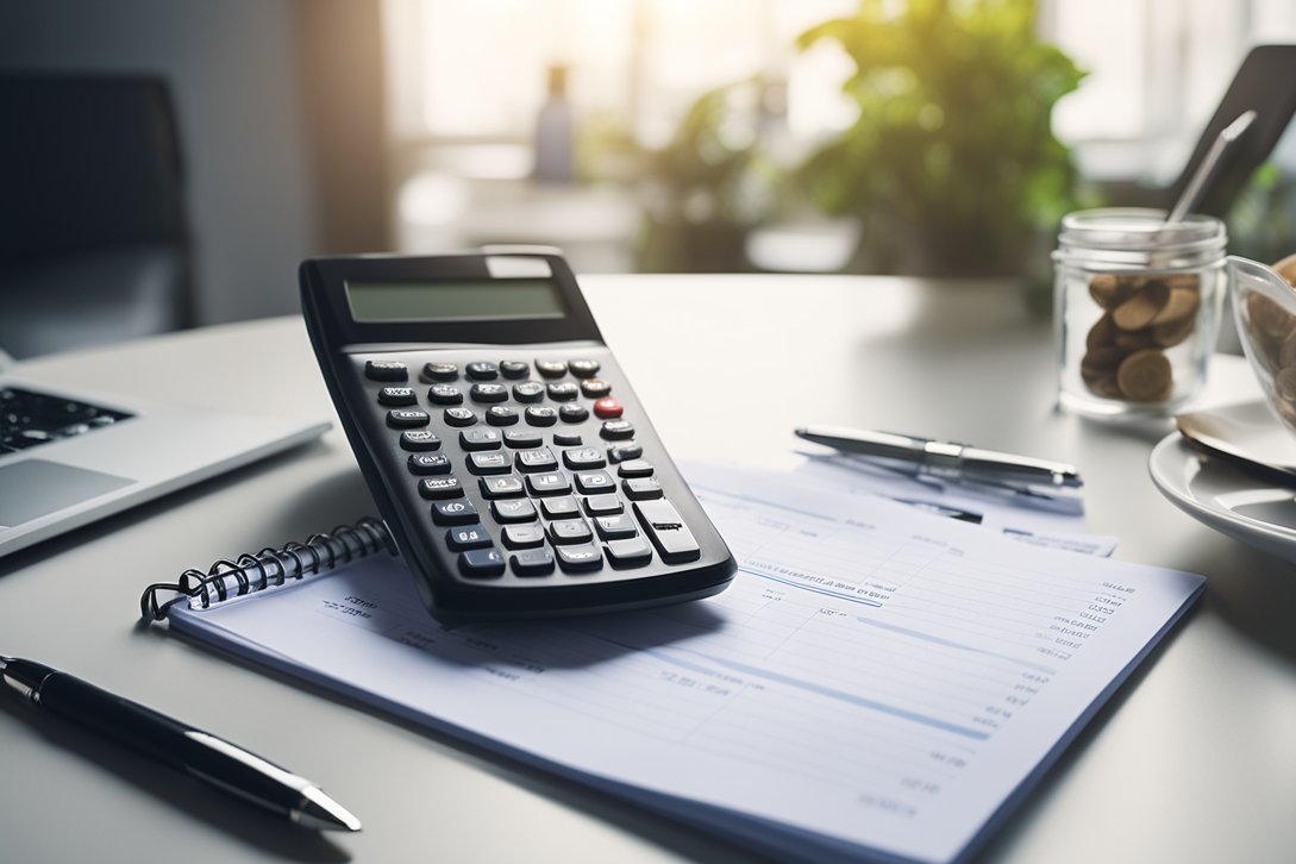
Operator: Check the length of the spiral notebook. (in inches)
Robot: 9.8 inches
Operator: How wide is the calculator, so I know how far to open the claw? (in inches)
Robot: 3.3 inches
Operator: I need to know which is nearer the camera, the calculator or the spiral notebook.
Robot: the spiral notebook
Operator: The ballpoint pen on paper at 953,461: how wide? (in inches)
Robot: 0.5 inches
